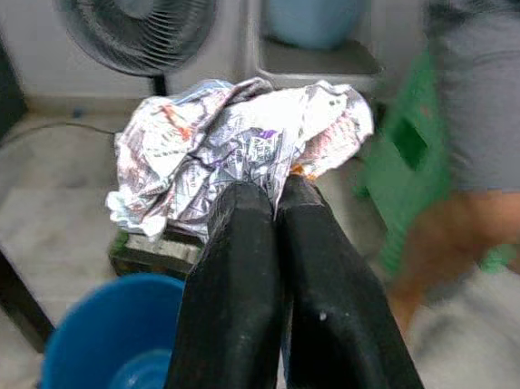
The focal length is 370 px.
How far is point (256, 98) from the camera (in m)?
0.115
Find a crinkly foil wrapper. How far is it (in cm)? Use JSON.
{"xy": [231, 149], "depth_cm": 11.0}
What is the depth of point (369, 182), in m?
1.065
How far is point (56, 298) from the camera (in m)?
0.896
